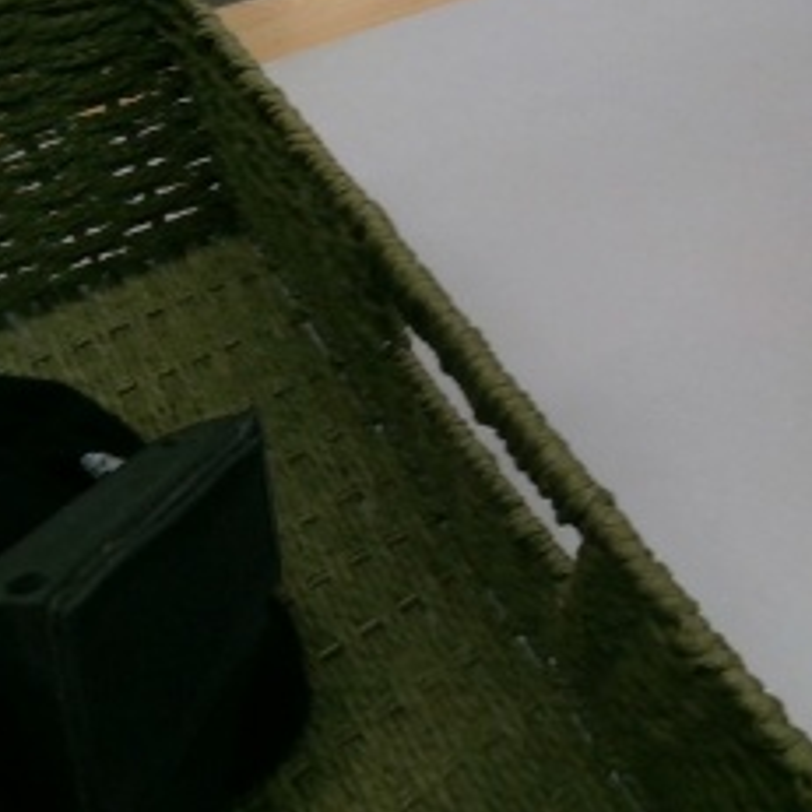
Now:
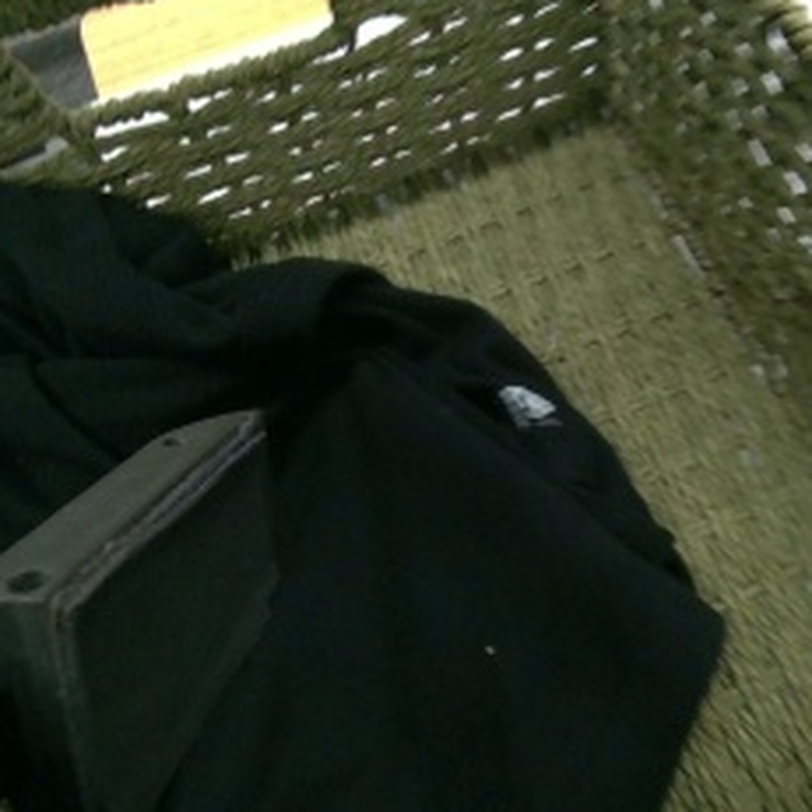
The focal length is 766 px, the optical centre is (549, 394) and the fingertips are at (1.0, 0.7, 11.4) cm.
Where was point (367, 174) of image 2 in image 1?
out of view
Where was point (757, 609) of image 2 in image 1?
[371, 642]
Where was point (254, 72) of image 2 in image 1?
out of view
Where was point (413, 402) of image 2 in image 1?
out of view
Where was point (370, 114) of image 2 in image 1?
out of view
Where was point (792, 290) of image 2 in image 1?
[357, 337]
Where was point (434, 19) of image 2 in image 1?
[24, 137]
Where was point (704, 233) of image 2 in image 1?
[319, 312]
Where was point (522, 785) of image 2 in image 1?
out of view
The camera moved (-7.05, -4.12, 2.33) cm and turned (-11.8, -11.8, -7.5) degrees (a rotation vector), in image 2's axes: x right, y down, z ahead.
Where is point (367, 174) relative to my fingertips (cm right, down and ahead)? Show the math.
Match in image 1: out of view, so can't triangulate
Estimated depth ≈ 27.3 cm
Right of the camera = (x - centre x) × depth / focal length = (367 - 549) × 27.3 / 766 = -6.5 cm
Down from the camera = (y - centre y) × depth / focal length = (174 - 394) × 27.3 / 766 = -7.8 cm
From the fingertips = (right, down, depth) - fingertips = (-6.5, -7.8, 27.3) - (1.0, 0.7, 11.4) = (-7.5, -8.5, 15.9) cm
Between the fingers? no
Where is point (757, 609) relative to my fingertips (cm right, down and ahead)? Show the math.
Match in image 1: (371, 642)
Lens distortion: small
With the camera's turn undone = (371, 642) rotated by (11.8, 11.8, 7.5) degrees = (517, 459)
Disparity in x = 517 - 757 = -240 px
Pixels from centre = 517 - 549 = -32 px
Depth = (focal length × move right - pixels from centre × move ahead) / disparity = (766 × (-7.05) - (-32) × 2.33) / (-240) = (-5400.3 - (-74.56)) / (-240) = -5325.74 / (-240) = 22.2 cm
Right of the camera = (x - centre x) × depth / focal length = (757 - 549) × 22.2 / 766 = 6.0 cm
Down from the camera = (y - centre y) × depth / focal length = (609 - 394) × 22.2 / 766 = 6.2 cm
From the fingertips = (right, down, depth) - fingertips = (6.0, 6.2, 22.2) - (1.0, 0.7, 11.4) = (5.0, 5.5, 10.8) cm
Between the fingers? no
